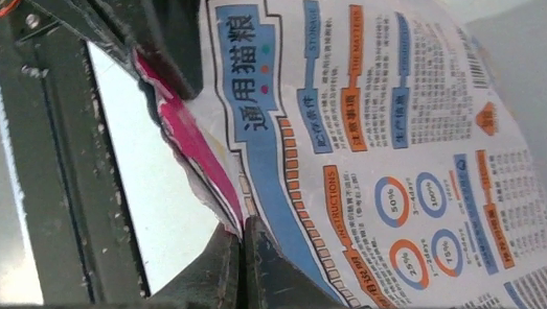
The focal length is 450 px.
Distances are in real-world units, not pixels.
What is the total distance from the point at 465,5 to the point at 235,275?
384mm

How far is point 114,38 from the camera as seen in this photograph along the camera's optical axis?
0.421 ft

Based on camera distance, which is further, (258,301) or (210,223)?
(210,223)

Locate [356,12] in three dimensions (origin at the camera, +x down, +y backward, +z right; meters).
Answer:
(-0.070, -0.226, 0.040)

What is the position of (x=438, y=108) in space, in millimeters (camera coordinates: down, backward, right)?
(-26, -258, 92)

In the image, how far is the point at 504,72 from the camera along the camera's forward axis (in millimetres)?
387

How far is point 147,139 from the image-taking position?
0.46 metres

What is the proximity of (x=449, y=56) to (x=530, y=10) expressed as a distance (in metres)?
0.18

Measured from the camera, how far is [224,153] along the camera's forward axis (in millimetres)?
165

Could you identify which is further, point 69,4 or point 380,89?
point 380,89

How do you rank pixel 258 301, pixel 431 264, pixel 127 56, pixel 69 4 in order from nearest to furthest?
pixel 258 301 < pixel 69 4 < pixel 127 56 < pixel 431 264

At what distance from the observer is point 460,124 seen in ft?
0.88

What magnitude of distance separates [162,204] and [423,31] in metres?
0.30

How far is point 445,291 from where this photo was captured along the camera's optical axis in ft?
0.72

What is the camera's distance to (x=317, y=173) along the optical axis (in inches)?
7.76

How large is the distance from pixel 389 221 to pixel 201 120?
0.343 ft

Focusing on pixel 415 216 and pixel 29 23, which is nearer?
pixel 415 216

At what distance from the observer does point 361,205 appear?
207 millimetres

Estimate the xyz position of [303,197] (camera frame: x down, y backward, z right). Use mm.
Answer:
(18, -189, 12)

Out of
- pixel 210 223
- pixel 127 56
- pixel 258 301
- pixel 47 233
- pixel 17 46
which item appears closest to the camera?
pixel 258 301

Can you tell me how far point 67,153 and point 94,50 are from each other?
118mm

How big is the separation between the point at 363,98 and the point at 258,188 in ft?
0.27

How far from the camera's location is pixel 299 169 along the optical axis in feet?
0.63
